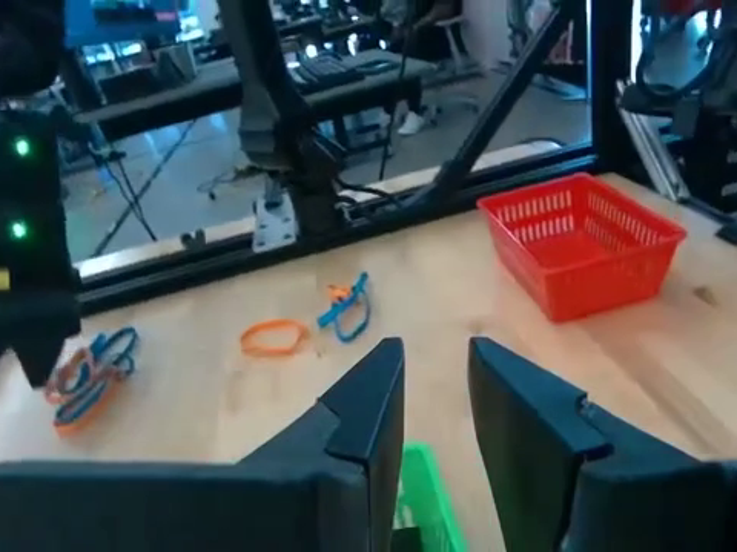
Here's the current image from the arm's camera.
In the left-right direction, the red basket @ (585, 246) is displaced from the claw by 6.7in right.
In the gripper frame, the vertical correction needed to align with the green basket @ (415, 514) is 5.6in down.
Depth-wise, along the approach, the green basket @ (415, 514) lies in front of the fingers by 3.9in.
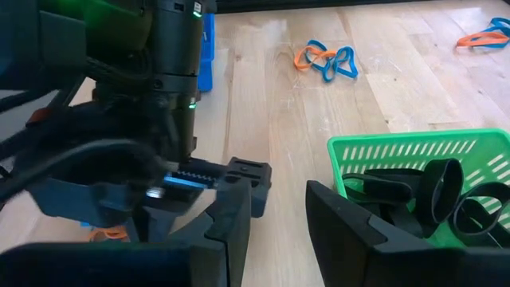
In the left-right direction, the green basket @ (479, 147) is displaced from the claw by 7.3in right.
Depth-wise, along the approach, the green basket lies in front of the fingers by 4.5in.
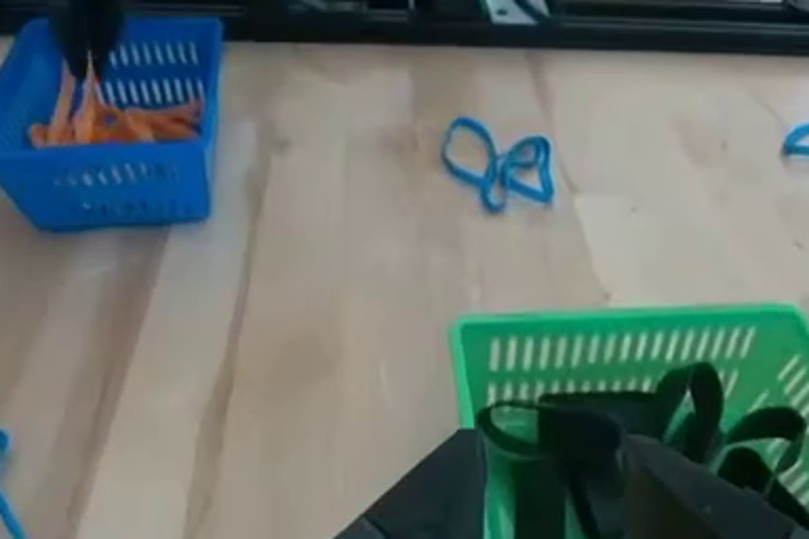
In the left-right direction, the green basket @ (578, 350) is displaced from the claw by 0.9in right.
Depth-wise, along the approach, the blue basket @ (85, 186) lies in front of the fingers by 10.0in.
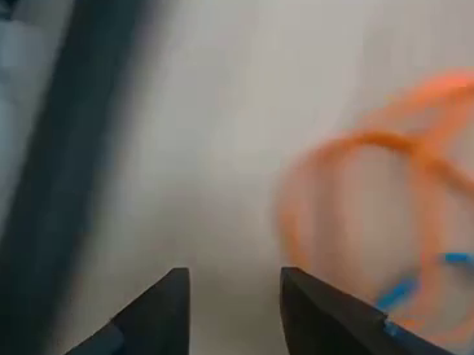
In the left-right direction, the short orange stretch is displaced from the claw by 2.3in right.
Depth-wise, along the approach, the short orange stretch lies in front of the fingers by 0.9in.
